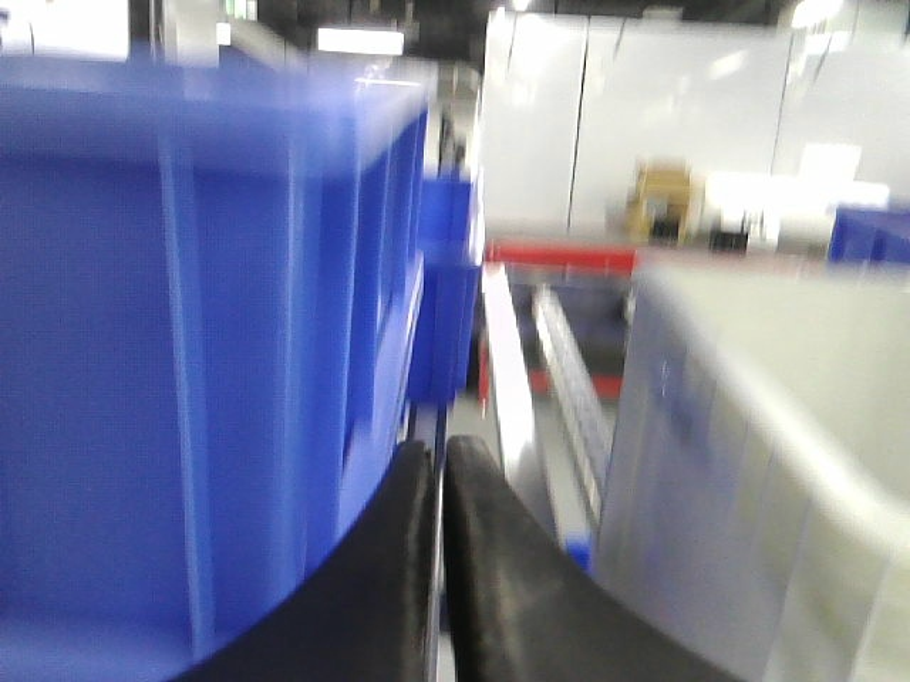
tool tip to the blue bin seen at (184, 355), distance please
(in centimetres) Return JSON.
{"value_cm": 9.4}
